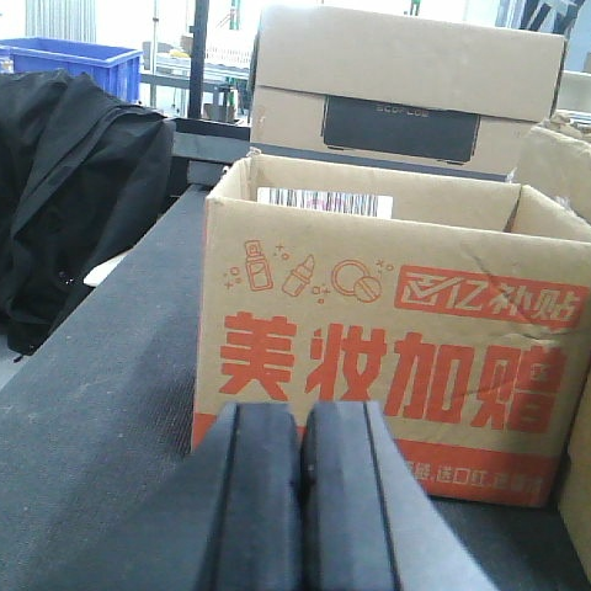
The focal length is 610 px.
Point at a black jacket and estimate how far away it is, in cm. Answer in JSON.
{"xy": [21, 197], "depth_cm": 106.1}
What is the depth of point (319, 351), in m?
0.317
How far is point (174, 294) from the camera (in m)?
0.581
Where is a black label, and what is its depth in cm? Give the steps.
Pixel: (400, 128)
Opposite edges: (324, 120), (474, 139)
Size in pixels = sqrt((474 - 324)^2 + (139 - 120)^2) = 151 px
Actual size: about 23.0 cm
Depth = focal length * actual size / size in pixels = 610 * 23.0 / 151 = 92.9 cm
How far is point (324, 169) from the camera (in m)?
0.439
